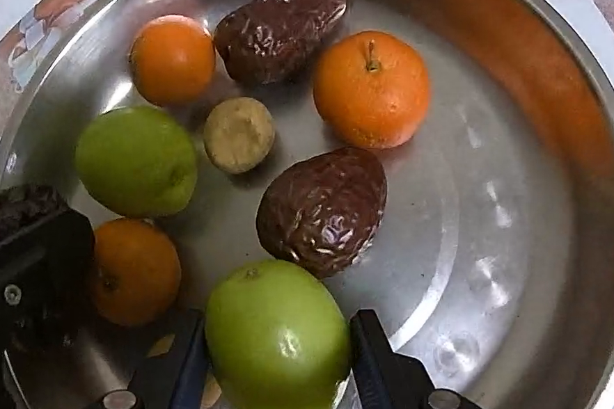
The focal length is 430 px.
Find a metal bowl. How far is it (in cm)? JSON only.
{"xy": [507, 266], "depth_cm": 13.2}
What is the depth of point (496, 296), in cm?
13.1
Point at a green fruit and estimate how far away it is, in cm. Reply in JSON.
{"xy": [136, 159], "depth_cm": 13.2}
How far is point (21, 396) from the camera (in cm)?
12.0
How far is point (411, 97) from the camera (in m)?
0.124
